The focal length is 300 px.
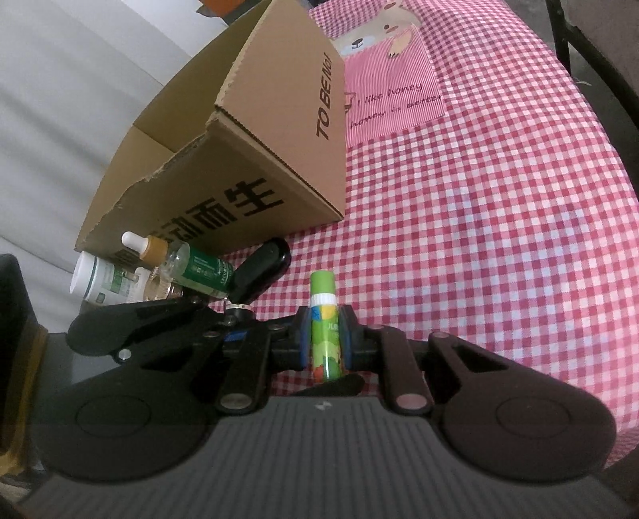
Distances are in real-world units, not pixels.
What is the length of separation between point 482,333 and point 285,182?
12.6cm

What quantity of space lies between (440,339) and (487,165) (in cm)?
11.6

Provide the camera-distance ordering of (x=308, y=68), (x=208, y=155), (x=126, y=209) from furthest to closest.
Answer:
(x=308, y=68), (x=126, y=209), (x=208, y=155)

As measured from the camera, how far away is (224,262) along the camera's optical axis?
23.1 cm

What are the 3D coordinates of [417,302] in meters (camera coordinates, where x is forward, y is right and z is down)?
(0.146, 0.047, 0.028)

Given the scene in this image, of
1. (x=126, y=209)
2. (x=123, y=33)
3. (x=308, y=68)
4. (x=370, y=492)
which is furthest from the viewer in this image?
(x=123, y=33)

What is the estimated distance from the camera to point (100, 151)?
98.0 centimetres

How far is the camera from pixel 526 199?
12.9 cm

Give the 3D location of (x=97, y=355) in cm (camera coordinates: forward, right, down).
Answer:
(11.3, -11.8, 5.6)

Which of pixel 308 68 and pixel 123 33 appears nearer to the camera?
pixel 308 68

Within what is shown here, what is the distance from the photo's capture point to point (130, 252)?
0.257 meters

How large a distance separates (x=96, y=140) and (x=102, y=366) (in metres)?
1.346

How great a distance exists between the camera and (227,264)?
9.21 inches

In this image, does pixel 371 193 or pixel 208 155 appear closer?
pixel 208 155

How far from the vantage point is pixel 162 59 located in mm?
1108

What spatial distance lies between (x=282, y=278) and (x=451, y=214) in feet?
0.388

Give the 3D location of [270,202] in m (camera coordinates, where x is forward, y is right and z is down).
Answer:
(0.174, -0.033, -0.026)

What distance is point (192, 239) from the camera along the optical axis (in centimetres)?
22.5

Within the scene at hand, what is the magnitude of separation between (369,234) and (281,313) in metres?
0.077

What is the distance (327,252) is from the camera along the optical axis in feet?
0.628

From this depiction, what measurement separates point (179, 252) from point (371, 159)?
0.154 m

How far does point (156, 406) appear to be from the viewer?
0.050 meters

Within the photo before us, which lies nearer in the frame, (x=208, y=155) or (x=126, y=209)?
(x=208, y=155)
